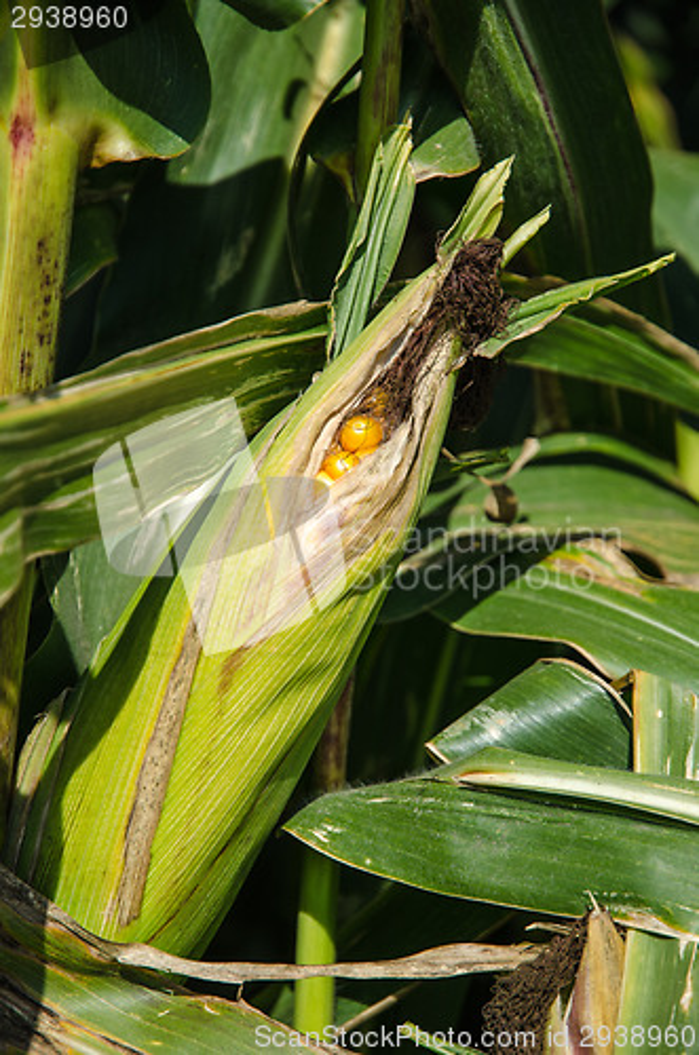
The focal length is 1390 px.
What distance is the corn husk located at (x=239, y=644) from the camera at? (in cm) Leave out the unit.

39.1

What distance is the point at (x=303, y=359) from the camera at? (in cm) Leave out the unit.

42.2

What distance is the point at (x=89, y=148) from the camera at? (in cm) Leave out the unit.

41.9

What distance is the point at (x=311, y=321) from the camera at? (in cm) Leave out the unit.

41.7

